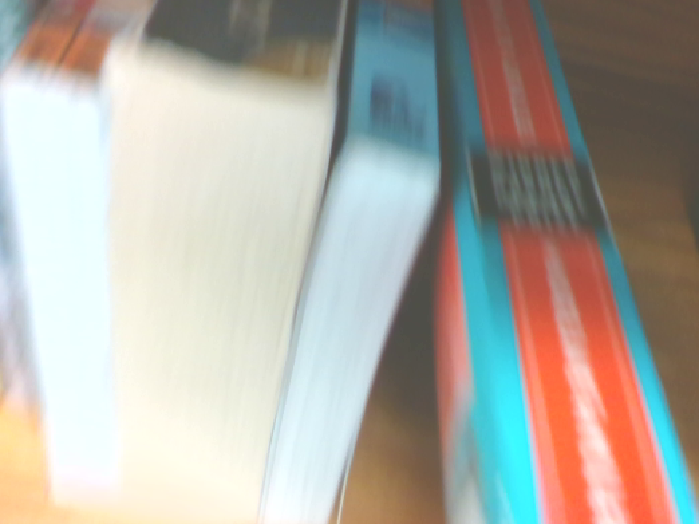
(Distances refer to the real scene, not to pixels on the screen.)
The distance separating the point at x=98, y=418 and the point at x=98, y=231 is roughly 5cm.
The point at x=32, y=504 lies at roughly 19cm from the camera.
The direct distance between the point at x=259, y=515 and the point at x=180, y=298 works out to 8cm.
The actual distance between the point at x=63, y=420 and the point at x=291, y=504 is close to 6cm.
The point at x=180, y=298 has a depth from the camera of 14cm.
